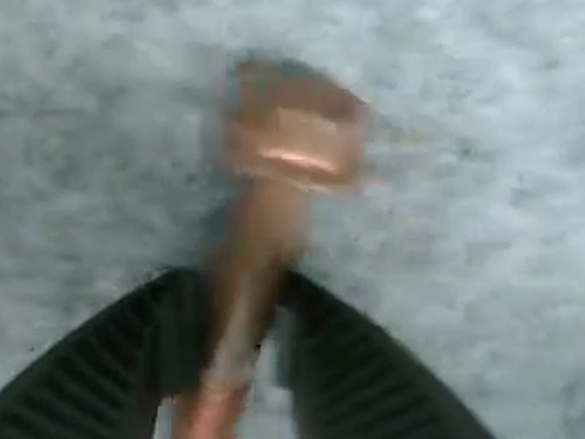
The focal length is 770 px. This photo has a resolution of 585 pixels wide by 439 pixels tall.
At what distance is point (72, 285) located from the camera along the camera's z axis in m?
0.118

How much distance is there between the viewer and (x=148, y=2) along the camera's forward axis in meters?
0.098

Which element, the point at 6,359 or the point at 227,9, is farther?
the point at 6,359

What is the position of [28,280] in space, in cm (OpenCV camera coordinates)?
(-4.0, 0.9, 11.7)

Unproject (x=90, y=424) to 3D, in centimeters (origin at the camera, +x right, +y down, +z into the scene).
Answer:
(-2.4, 2.4, 9.3)

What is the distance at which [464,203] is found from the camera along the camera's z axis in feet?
0.388

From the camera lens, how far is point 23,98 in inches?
4.05

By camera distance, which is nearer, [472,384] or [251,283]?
[251,283]

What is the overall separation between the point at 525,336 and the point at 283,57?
63 millimetres

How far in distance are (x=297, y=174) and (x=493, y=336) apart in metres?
0.052

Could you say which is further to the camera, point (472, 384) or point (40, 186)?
point (472, 384)

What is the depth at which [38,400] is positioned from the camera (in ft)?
0.307

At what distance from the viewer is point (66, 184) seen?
4.32 inches

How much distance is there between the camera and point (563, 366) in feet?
0.445

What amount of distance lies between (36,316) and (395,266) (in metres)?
0.056

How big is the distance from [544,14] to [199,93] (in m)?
0.048

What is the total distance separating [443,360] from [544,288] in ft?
0.066

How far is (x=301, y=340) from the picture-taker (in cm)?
10.9

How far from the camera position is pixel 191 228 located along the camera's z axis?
4.54 inches

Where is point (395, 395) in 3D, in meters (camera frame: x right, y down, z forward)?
(0.013, 0.022, 0.098)
